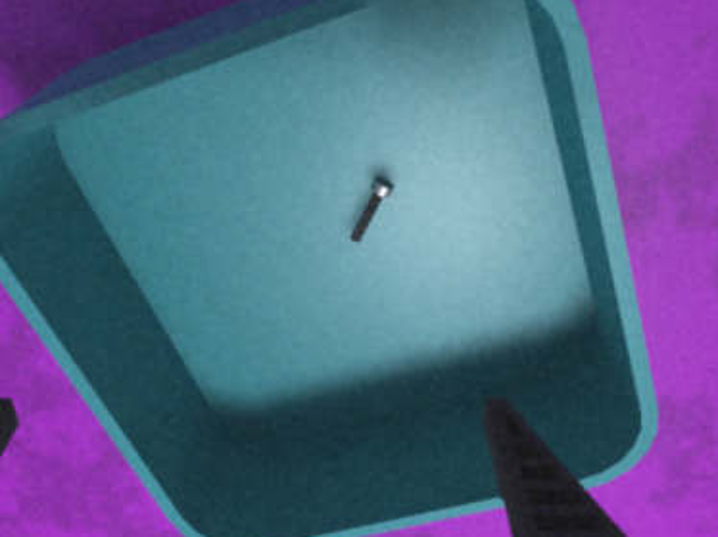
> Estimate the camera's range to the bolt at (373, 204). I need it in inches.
9.8 in
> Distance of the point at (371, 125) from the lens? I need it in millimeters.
241 mm
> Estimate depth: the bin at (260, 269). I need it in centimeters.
27.1 cm
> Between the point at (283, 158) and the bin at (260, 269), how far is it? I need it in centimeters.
4.6 cm
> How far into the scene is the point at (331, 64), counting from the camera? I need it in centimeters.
23.1 cm
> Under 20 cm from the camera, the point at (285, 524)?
Nope
